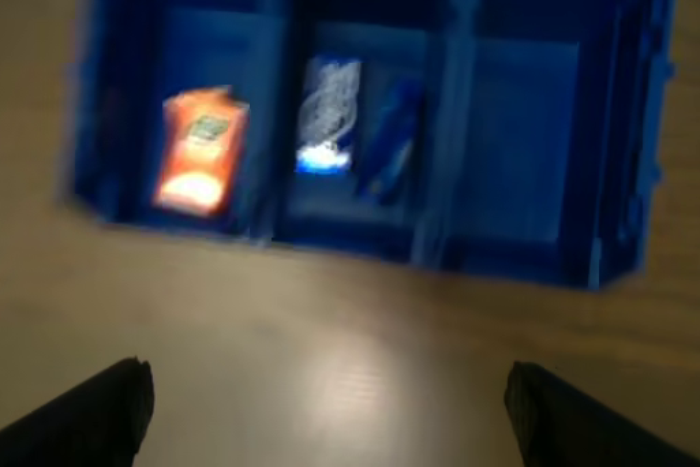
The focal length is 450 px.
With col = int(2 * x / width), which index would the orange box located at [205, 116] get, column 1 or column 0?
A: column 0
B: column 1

A

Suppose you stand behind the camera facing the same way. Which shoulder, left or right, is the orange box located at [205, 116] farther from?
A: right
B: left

A

